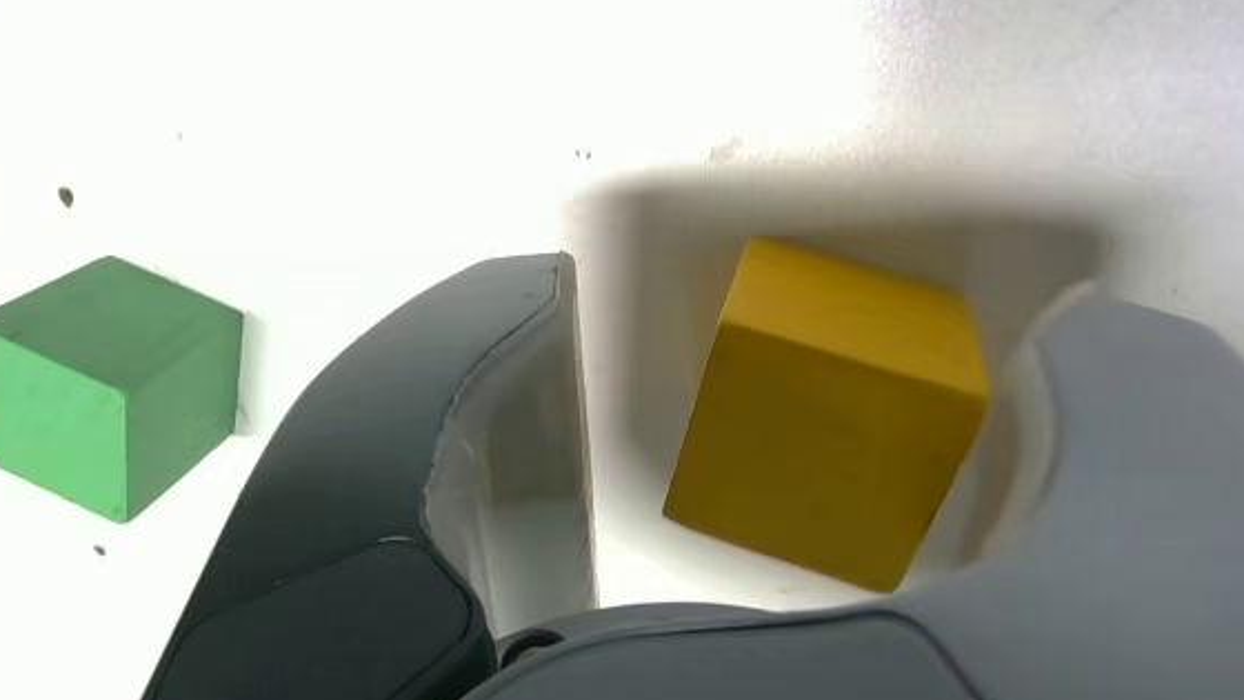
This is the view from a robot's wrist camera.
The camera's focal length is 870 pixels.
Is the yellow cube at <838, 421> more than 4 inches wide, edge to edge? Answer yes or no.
no
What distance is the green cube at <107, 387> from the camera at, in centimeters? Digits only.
17.6
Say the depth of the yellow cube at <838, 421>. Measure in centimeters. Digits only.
13.1
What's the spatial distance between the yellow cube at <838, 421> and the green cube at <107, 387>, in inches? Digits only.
5.6
